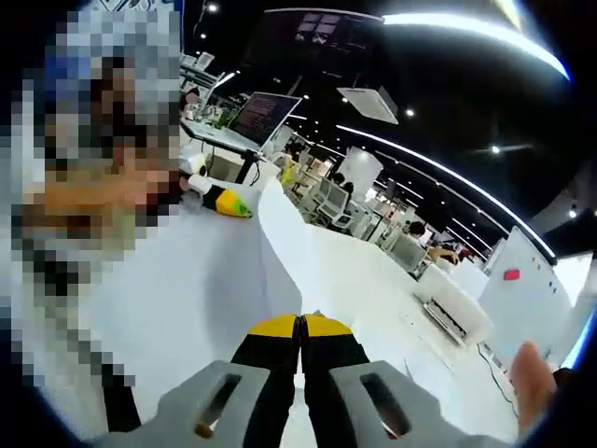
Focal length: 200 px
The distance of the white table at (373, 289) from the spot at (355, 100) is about 139.1 in.
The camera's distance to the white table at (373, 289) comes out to 20.6 in.
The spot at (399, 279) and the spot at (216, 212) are 32.0 in apart.
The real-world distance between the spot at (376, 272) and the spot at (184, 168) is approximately 27.1 in.
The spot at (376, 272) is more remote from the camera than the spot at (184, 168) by 17.5 in.
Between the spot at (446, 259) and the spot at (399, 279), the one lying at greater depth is the spot at (446, 259).
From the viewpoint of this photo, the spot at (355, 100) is 114.5 in away.
